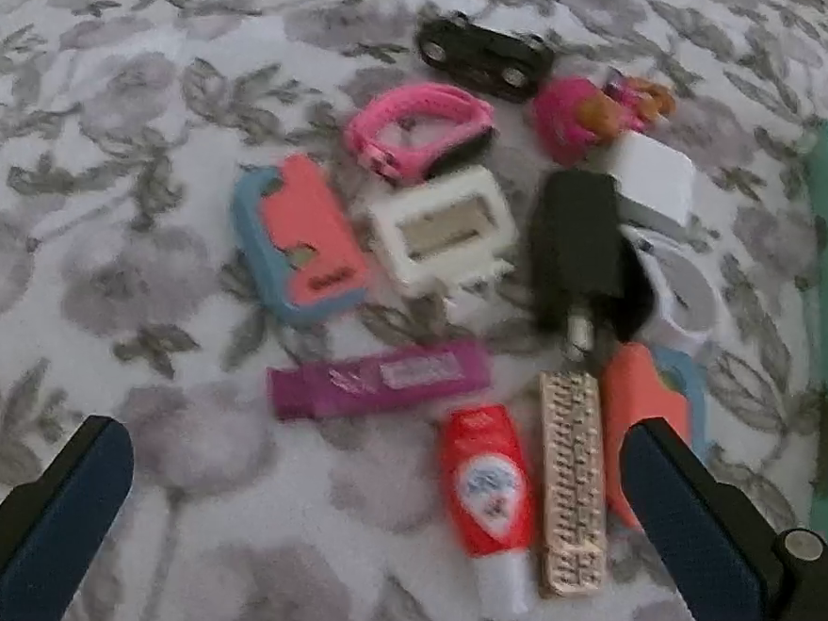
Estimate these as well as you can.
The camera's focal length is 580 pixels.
Is a left pan the correct fix for the gold patterned bar near (574, 482) being off-centre? Answer: no
Compared with the gold patterned bar near (574, 482), does the black toy car near (484, 53) need the focus ring turned more toward minimum focus? Answer: no
Would an on-camera flash light the black toy car near (484, 53) more strongly than the red tube near (489, 491)? Answer: no
After spinning the image a half circle, would the black charger near (583, 251) lie left or right of centre? Answer: left
A caption banner slides in from one edge of the photo. From which edge, top or bottom, must it come to cover the black charger near (583, 251) before the black toy car near (484, 53)? Answer: bottom
Would swinging the camera right bring the black charger near (583, 251) closer to the middle of the image? Answer: yes
